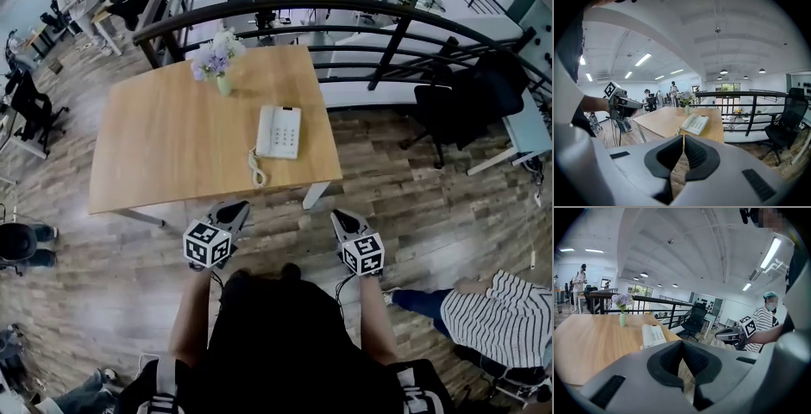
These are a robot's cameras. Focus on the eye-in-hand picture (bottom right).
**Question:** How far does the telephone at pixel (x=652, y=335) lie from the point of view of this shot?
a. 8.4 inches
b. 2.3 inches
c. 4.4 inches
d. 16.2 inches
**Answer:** d

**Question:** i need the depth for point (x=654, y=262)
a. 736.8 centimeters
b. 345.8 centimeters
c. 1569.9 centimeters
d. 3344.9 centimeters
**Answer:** b

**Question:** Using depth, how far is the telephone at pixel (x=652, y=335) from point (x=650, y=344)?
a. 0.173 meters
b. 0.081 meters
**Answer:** b

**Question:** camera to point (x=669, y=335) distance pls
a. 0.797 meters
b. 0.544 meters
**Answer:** b

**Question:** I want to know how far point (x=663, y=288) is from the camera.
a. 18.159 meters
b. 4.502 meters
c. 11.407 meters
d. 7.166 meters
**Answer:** d

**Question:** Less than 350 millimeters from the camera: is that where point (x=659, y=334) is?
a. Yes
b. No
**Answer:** b

